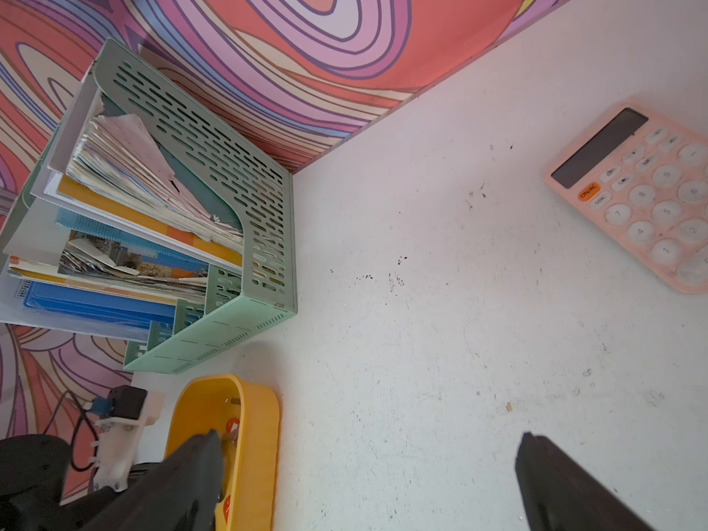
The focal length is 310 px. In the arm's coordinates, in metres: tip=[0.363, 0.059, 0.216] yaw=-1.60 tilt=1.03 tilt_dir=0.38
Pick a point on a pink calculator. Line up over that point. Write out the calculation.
Pink calculator: at (697, 209)
Spot straight below the gripper: (517, 442)
Error right in the image ≈ 0.151 m
Error up in the image ≈ 0.142 m
Image right, in the arm's axes = (cos(yaw), sin(yaw)) = (cos(-1.60), sin(-1.60)) = (-0.029, -1.000)
Image up, in the arm's axes = (-sin(yaw), cos(yaw)) = (1.000, -0.029)
Move = error right · image right + error up · image up = 0.151 · (-0.029, -1.000) + 0.142 · (1.000, -0.029) = (0.138, -0.155) m
Target = tip + move = (0.363, 0.059) + (0.138, -0.155) = (0.501, -0.096) m
Length of the move = √(0.138² + (-0.155)²) = 0.208 m
Lined up before moving (within 0.02 m)? 0.208 ≥ 0.02, so no
